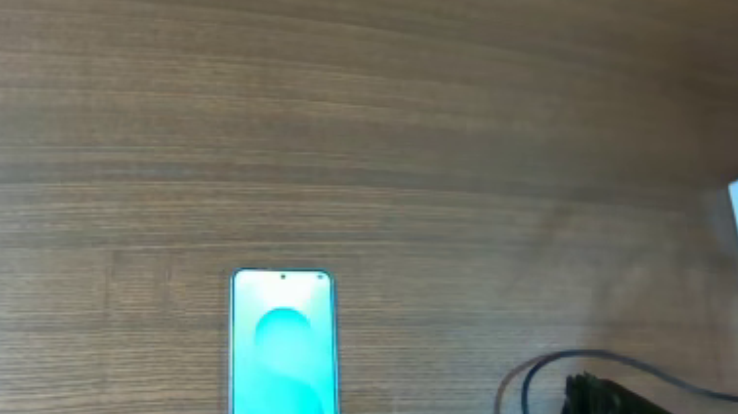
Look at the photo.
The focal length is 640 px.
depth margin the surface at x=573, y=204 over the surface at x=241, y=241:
11.7 centimetres
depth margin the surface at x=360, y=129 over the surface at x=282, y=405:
8.4 centimetres
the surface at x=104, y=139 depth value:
40.9 centimetres
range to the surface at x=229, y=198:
43.3 centimetres
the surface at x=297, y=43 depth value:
48.6 centimetres
